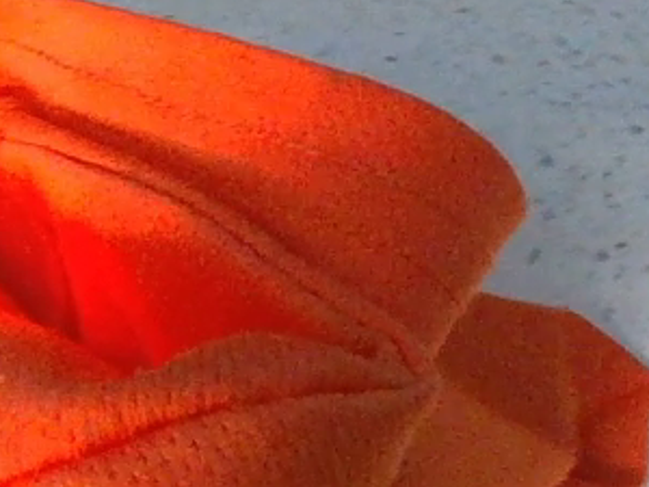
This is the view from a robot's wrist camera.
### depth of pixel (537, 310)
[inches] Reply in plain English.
Looking through the camera, pixel (537, 310) is about 10.3 in away.

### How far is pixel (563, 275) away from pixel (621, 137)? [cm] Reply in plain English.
The estimated distance from pixel (621, 137) to pixel (563, 275) is 4.8 cm.

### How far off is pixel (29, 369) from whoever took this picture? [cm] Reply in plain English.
Pixel (29, 369) appears at a camera distance of 7.0 cm.

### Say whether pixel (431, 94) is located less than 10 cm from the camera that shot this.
no

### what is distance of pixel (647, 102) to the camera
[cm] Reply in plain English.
Along the camera's viewing axis, pixel (647, 102) is 27.3 cm out.

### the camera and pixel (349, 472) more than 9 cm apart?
no

